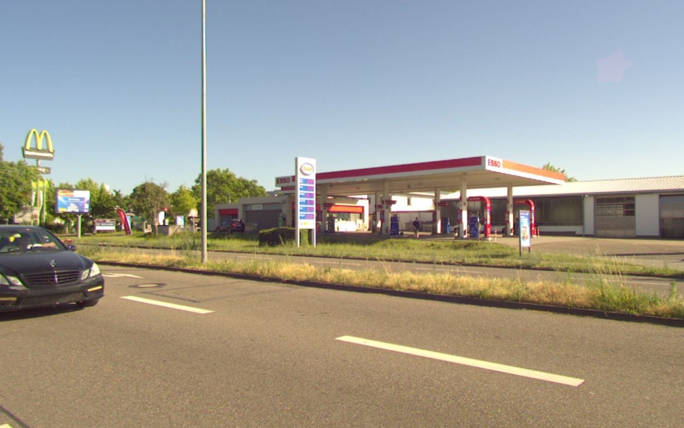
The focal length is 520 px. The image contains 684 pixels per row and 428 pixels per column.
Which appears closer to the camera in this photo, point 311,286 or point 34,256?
point 34,256

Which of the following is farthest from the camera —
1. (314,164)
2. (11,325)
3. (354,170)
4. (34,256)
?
(354,170)

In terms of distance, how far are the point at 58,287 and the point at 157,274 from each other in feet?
21.1

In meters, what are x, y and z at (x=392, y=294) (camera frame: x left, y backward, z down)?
(-1.03, -10.63, 1.60)

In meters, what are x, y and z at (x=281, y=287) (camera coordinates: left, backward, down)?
(1.42, -12.41, 1.68)

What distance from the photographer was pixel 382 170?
43.4 m

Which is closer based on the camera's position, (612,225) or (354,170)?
(354,170)

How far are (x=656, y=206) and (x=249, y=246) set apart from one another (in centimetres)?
3900

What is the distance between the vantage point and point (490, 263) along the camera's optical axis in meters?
23.2

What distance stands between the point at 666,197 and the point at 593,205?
6.71 metres

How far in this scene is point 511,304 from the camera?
8.90 m

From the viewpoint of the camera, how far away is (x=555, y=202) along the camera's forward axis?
56831mm

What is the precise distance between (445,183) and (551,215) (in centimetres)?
1632

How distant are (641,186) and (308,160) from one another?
121ft

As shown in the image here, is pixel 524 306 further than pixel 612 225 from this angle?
No

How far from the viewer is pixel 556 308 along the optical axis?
332 inches

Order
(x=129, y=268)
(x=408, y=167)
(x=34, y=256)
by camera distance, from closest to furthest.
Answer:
(x=34, y=256), (x=129, y=268), (x=408, y=167)

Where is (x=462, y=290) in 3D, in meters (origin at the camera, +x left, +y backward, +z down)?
(-2.28, -9.84, 1.39)

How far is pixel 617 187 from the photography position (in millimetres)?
55968

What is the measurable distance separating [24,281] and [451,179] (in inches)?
1474

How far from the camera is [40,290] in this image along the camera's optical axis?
28.5 feet

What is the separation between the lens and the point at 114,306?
9698mm

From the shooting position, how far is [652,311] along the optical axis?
301 inches
